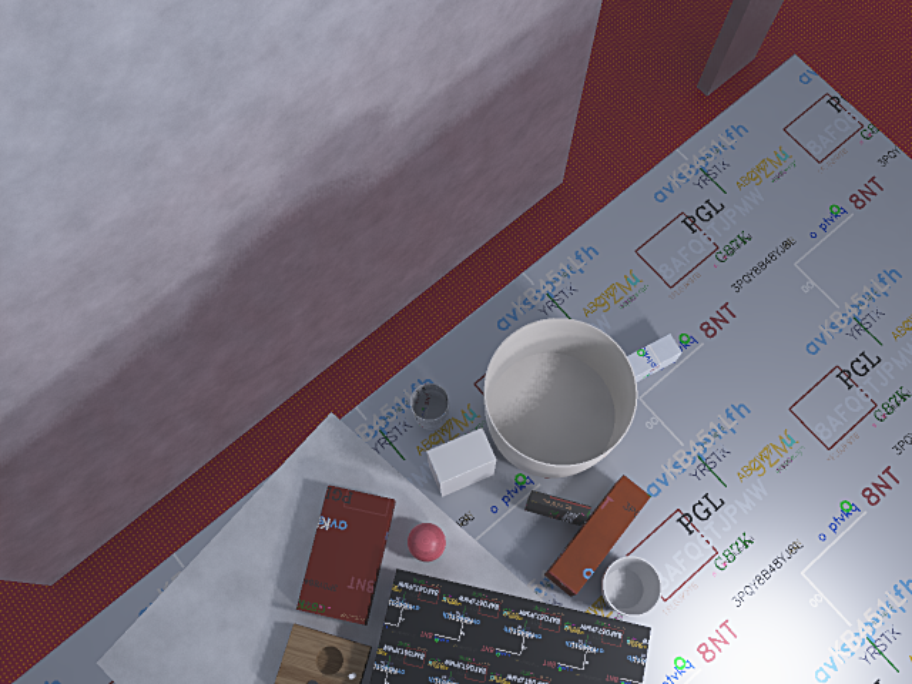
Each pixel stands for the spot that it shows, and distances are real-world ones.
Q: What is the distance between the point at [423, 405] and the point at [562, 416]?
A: 15.1 cm
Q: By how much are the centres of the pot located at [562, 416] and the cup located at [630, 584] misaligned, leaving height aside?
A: 19.7 cm
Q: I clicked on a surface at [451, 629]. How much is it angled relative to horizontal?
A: 0 deg
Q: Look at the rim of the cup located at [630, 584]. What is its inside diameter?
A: 5.5 cm
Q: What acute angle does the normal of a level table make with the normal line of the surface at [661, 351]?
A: 1 deg
